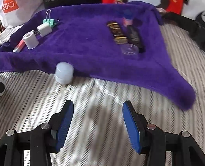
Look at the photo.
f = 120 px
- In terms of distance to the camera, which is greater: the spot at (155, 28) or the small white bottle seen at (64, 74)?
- The spot at (155, 28)
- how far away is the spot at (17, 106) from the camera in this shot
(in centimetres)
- About 15.5 centimetres
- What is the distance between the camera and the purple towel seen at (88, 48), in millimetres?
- About 206 millimetres
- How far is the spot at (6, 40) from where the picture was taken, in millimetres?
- About 295 millimetres
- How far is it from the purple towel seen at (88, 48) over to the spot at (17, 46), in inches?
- About 7.1 inches
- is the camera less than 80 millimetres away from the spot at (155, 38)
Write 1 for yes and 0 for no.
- 0
